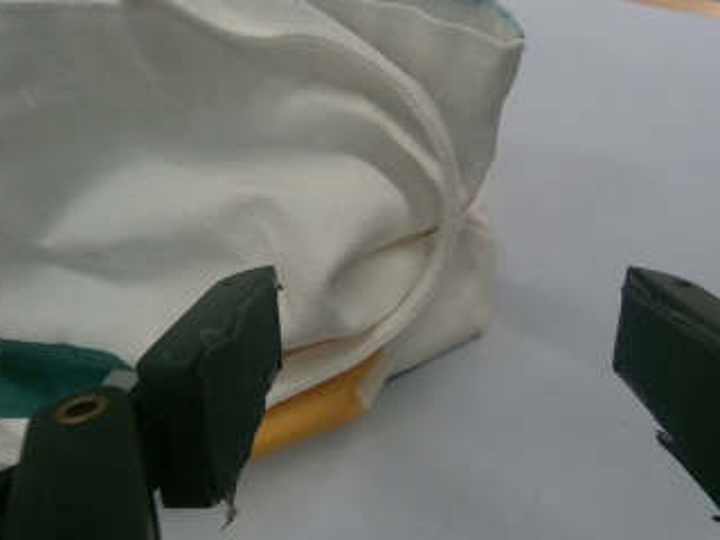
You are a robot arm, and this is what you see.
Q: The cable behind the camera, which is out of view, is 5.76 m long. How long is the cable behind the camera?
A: 5.76 m
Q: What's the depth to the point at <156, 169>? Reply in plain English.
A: Roughly 181 millimetres.
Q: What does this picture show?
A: It shows a folded, mostly white piece of fabric lying on a pale surface, with two dark gripper fingers in front of it.
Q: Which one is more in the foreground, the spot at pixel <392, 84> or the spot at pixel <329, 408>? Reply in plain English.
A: The spot at pixel <392, 84> is closer.
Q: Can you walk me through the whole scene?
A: A bundle of off-white cloth with a curved, raised seam fills the upper left, with patches of dark green and orange-yellow along its lower side. It rests on a plain, pale surface that is mostly bare on the right. Two dark, scuffed gripper fingers reach in from the left and right, with an open gap between them.
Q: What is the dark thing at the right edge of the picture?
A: It is one of the gripper's fingers, with a worn, dark surface.
